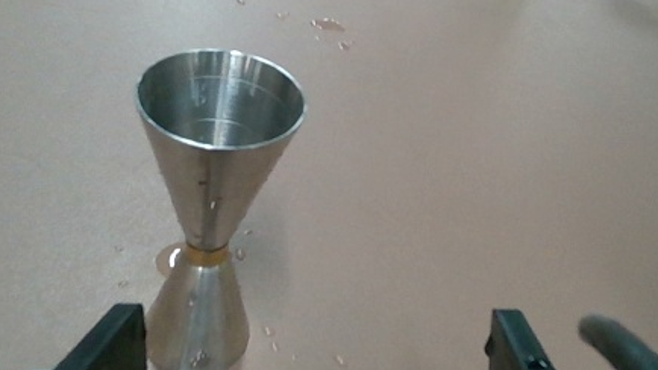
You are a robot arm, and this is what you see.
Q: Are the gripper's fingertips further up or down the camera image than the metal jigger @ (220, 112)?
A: down
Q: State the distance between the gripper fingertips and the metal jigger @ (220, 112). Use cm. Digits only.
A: 7.5
